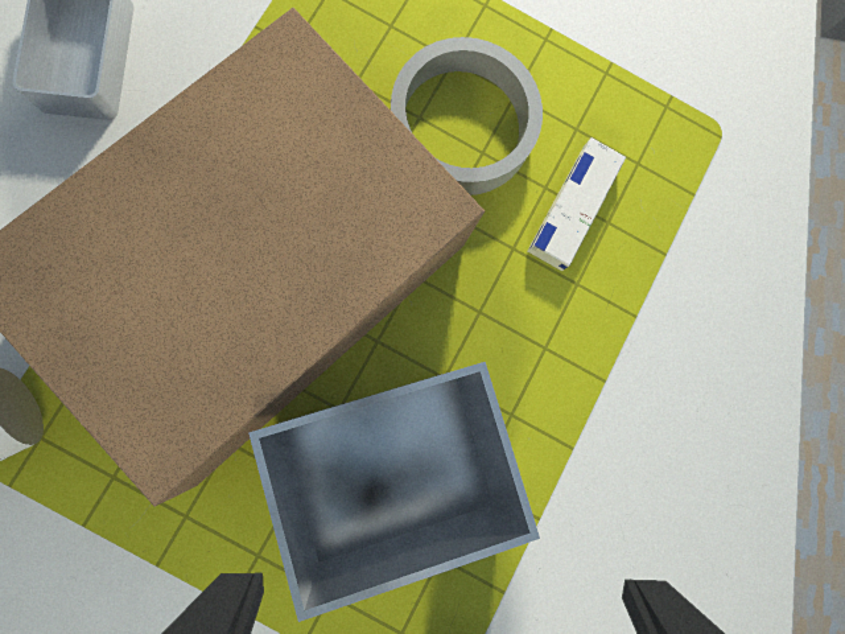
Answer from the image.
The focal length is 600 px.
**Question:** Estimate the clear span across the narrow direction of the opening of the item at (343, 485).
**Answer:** 77 millimetres

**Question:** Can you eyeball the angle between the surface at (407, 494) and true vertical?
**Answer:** 90 degrees

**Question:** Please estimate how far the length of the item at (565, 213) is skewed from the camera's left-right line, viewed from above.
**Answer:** 61 degrees

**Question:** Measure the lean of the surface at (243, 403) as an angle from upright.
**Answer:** 90 degrees

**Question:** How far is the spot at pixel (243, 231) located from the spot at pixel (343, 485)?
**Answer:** 154 millimetres

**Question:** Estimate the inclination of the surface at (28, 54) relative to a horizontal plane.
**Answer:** 90 degrees

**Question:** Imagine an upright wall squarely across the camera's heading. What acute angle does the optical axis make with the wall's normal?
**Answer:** 80 degrees

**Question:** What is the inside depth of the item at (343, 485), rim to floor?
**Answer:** 80 millimetres

